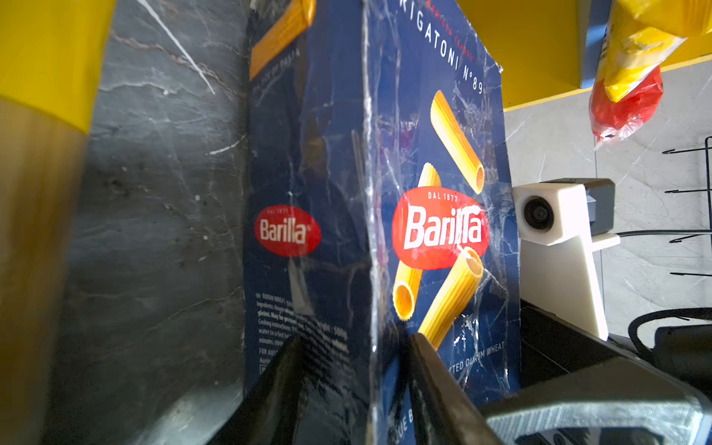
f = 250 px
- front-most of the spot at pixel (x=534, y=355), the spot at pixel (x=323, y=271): spot at pixel (x=323, y=271)
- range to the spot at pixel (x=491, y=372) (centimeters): 12
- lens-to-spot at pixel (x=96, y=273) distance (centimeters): 8
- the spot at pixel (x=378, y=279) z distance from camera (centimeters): 7
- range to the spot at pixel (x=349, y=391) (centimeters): 7
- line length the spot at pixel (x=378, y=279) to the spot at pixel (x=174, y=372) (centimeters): 8
